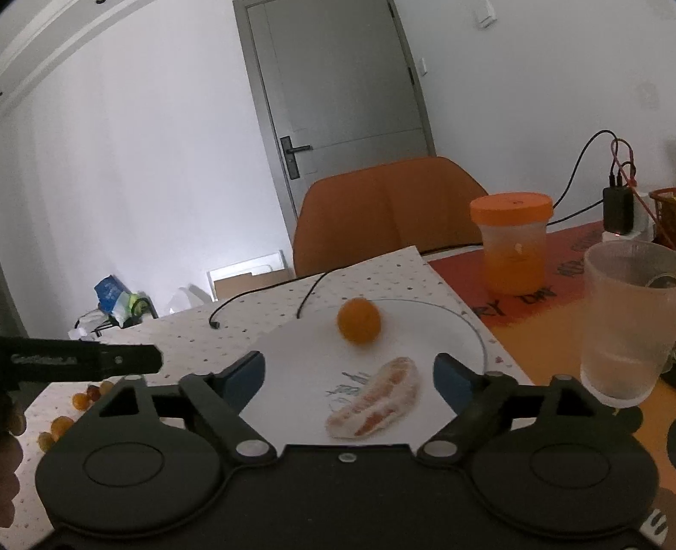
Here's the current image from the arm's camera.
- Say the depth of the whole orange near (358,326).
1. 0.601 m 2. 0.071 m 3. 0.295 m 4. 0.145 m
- 3
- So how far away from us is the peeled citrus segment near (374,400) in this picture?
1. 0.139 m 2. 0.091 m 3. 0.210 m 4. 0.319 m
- 3
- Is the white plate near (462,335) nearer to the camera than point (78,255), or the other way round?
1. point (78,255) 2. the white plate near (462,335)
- 2
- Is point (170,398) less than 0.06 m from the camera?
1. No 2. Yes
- 1
